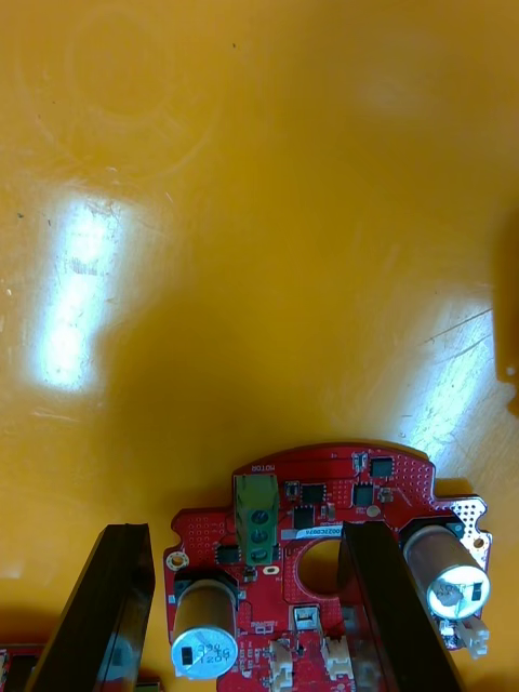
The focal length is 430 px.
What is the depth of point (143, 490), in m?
0.112
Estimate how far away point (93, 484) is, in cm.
11.0
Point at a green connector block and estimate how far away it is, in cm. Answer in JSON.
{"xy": [256, 505], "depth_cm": 10.0}
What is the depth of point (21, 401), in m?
0.100
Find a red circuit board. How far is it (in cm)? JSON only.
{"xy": [265, 609], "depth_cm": 11.8}
